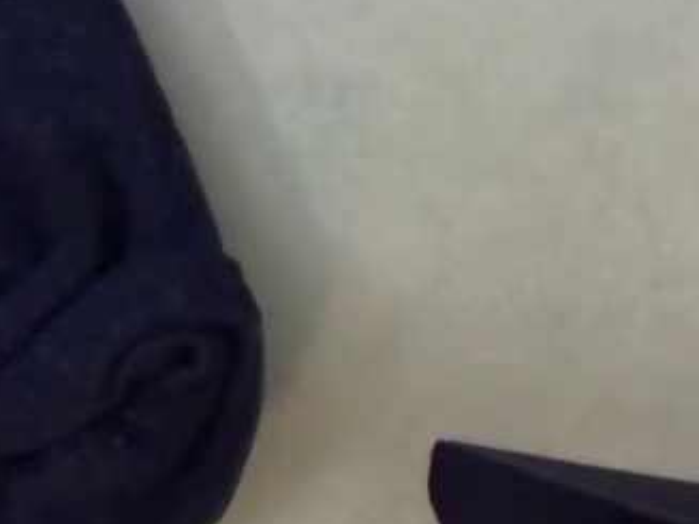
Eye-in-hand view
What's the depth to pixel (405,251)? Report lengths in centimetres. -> It's about 17.3 centimetres away.
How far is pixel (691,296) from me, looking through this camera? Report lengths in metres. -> It's about 0.184 metres away.
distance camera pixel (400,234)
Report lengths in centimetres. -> Around 17.3 centimetres.
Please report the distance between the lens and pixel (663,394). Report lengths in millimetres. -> Close to 185 millimetres.
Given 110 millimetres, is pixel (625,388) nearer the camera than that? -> No.
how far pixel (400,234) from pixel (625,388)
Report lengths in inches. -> I'd say 2.9 inches.
